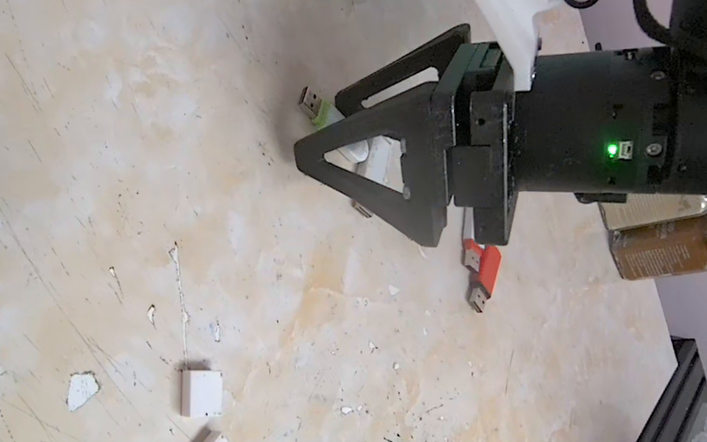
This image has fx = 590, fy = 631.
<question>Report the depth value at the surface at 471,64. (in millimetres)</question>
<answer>Approx. 267 millimetres.</answer>
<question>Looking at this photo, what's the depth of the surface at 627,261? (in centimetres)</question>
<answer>Approx. 64.5 centimetres.</answer>
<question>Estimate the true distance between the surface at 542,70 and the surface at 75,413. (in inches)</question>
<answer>Approx. 9.0 inches.</answer>
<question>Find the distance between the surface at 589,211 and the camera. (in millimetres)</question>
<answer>Approx. 623 millimetres.</answer>
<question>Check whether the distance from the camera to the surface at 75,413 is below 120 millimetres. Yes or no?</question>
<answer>No.</answer>
